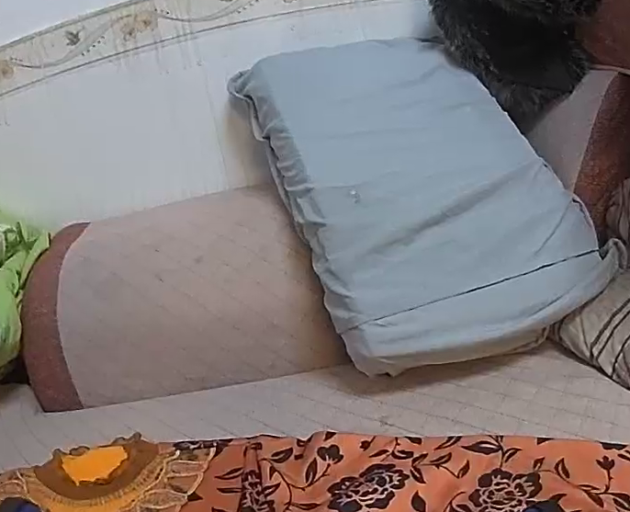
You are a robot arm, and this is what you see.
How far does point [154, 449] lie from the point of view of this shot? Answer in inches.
23.0 in

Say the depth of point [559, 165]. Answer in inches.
30.7 in

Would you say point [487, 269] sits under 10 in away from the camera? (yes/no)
No

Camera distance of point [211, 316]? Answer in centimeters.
74.8 cm

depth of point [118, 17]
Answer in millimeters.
926 mm

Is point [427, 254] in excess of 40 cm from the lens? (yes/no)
Yes

